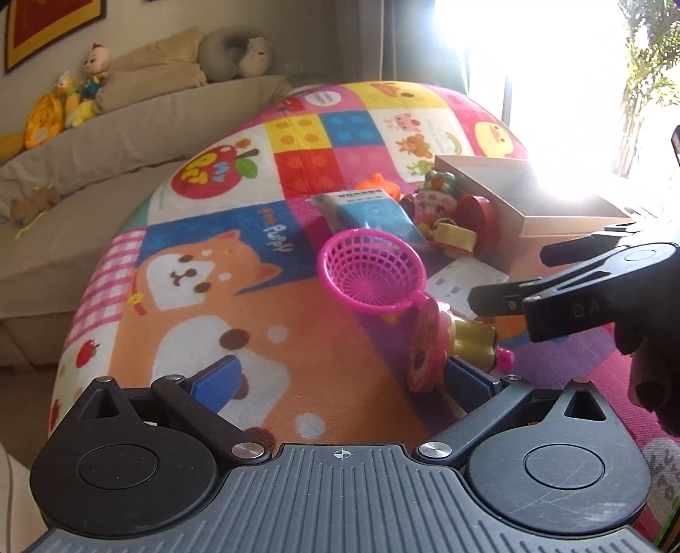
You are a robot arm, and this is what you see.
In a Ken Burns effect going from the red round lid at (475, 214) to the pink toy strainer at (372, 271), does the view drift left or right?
left
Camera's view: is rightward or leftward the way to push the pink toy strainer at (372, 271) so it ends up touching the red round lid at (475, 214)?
rightward
